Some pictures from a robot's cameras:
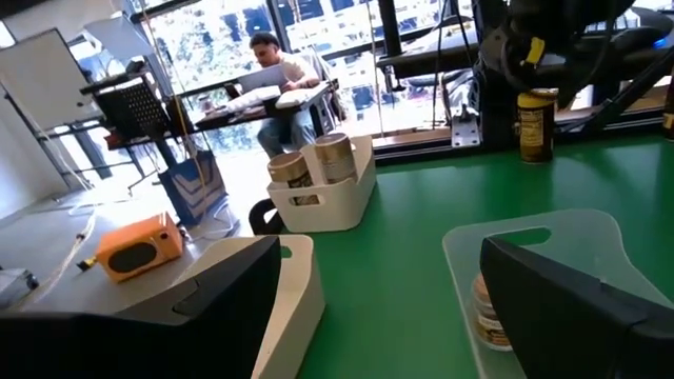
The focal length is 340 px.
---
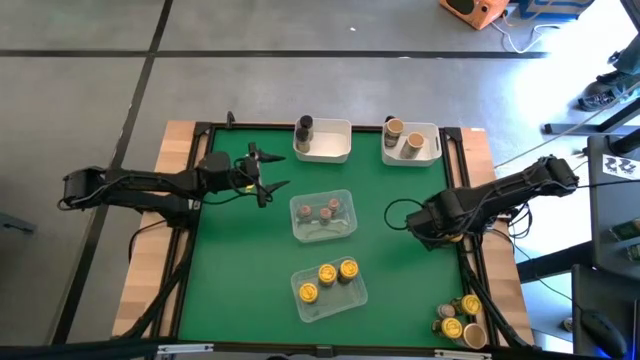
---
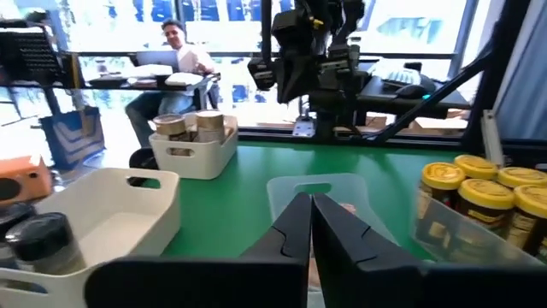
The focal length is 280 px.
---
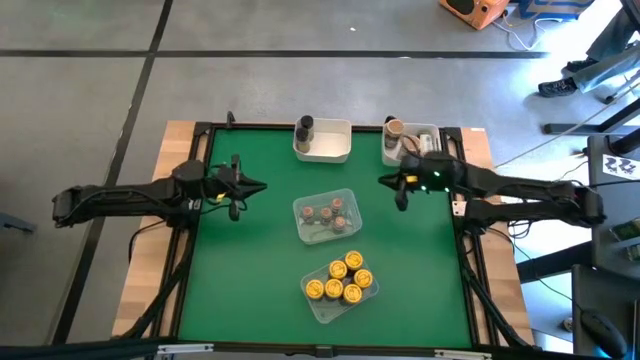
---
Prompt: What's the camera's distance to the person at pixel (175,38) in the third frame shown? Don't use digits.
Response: Eight feet

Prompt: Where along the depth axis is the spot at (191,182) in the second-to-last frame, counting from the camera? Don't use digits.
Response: Two feet

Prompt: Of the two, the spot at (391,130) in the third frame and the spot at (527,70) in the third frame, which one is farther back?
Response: The spot at (527,70) in the third frame

